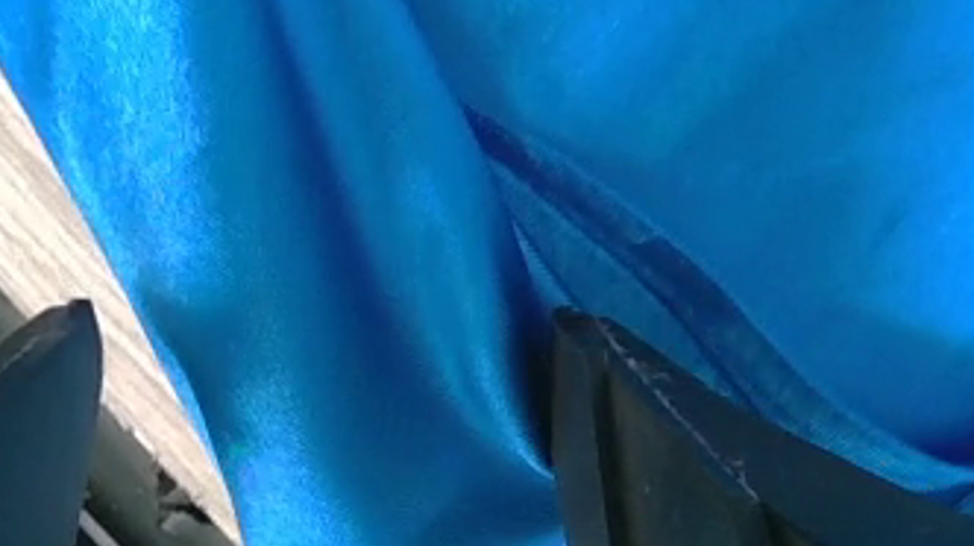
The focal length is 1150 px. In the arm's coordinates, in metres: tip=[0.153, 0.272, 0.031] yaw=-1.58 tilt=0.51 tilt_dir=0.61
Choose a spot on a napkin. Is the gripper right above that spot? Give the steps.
Napkin: at (371, 356)
Spot straight below the gripper: (323, 345)
Offset right in the picture ≈ 0.007 m
Offset up in the picture ≈ 0.002 m
Picture right, in the arm's axes = (cos(yaw), sin(yaw)) = (cos(-1.58), sin(-1.58)) = (-0.009, -1.000)
Picture up, in the arm's axes = (-sin(yaw), cos(yaw)) = (1.000, -0.009)
Move = offset right × picture right + offset up × picture up = 0.007 × (-0.009, -1.000) + 0.002 × (1.000, -0.009) = (0.002, -0.007) m
Target = tip + move = (0.153, 0.272) + (0.002, -0.007) = (0.155, 0.265) m
Length of the move = √(0.002² + (-0.007)²) = 0.007 m
Lined up (within 0.02 m)? 0.007 < 0.02, so yes
